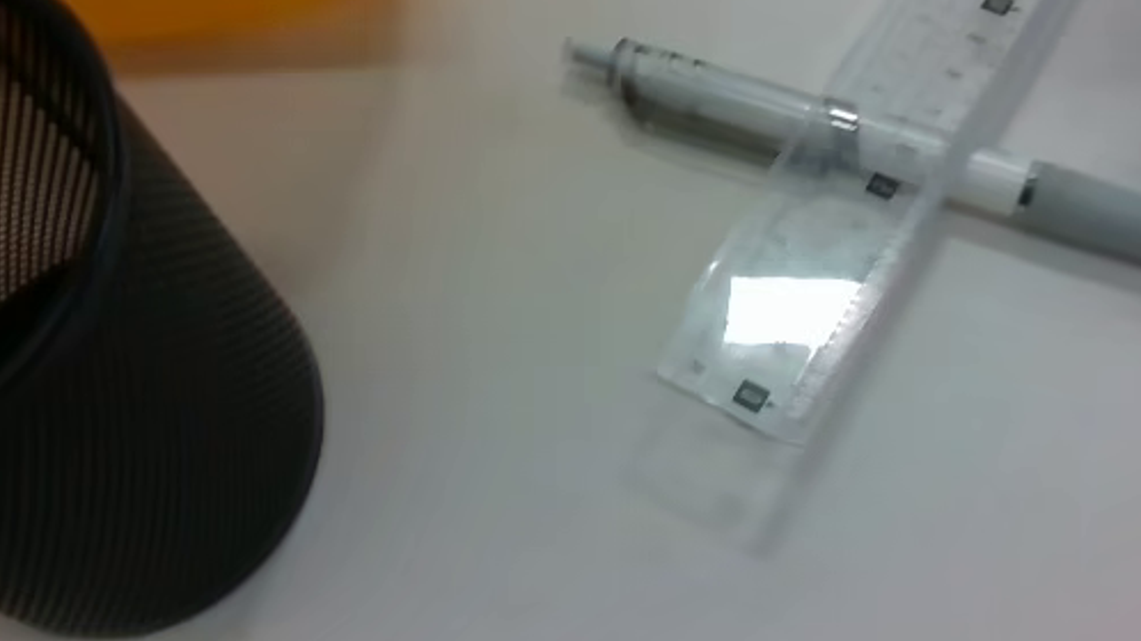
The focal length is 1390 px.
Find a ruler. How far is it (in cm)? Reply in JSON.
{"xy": [789, 296], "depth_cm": 25.4}
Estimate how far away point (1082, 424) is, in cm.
25.2
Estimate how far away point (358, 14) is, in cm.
31.7
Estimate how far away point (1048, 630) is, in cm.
23.8
